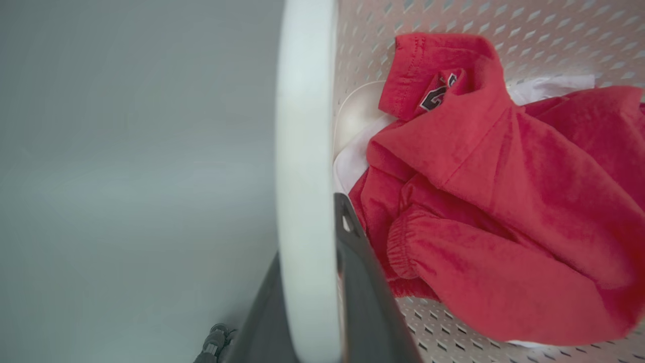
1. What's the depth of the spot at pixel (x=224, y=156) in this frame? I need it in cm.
approx. 29.5cm
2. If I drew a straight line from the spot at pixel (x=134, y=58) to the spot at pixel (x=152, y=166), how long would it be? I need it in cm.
approx. 13.2cm
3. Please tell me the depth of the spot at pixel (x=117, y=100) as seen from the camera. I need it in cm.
approx. 28.3cm
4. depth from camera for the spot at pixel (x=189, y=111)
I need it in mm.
approx. 291mm
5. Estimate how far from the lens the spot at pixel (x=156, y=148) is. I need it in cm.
approx. 29.1cm
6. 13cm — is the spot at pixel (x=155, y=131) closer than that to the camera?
no
